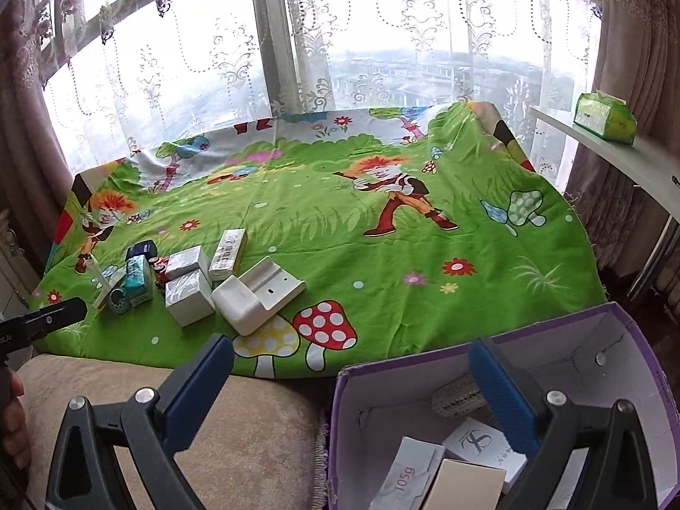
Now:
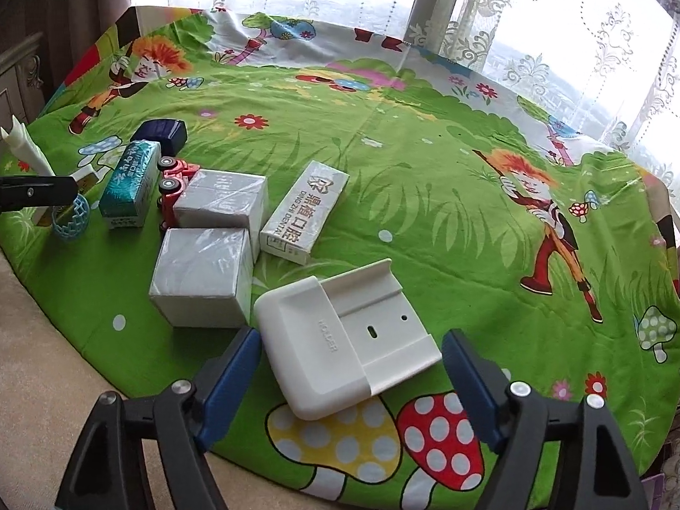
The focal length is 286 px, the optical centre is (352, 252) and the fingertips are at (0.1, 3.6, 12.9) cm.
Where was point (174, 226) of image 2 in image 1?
[168, 281]
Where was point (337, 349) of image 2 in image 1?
[246, 296]
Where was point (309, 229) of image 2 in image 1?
[230, 260]
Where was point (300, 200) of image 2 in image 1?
[222, 250]
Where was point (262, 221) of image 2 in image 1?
[207, 266]
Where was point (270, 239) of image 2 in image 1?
[213, 272]
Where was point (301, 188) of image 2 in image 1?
[222, 245]
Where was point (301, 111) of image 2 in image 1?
[215, 205]
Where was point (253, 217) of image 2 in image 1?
[201, 264]
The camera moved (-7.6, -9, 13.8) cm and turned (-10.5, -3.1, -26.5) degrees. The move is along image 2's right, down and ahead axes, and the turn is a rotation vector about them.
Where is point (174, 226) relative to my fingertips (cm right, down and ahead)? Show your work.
Match in image 1: (168, 281)
Lens distortion: too large to triangulate
Depth by eye: about 15.1 cm
Right of the camera: about -10.9 cm
Down from the camera: about -1.6 cm
Offset = (right, down, depth) - fingertips = (-10.9, -1.6, 15.1) - (0.1, 3.6, 12.9) = (-11.0, -5.2, 2.2) cm
Is that point where the fingertips would close? no
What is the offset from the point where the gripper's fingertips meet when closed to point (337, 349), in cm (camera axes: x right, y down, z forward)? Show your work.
Match in image 1: (246, 296)
Lens distortion: small
With the camera's turn undone = (246, 296) rotated by (10.5, 3.1, 26.5) degrees = (266, 197)
Parallax in y = 197 - 349 = -152 px
Pixels from centre = 197 - 252 = -55 px
Depth = (focal length * move down - pixels from centre * move ahead) / parallax = (286 * (-9) - (-55) * 13.8) / (-152) = (-2574 - (-759)) / (-152) = -1815 / (-152) = 11.9 cm
Right of the camera: about -0.6 cm
Down from the camera: about 4.2 cm
Offset = (right, down, depth) - fingertips = (-0.6, 4.2, 11.9) - (0.1, 3.6, 12.9) = (-0.7, 0.6, -1.0) cm
Is that point where the fingertips would close? yes
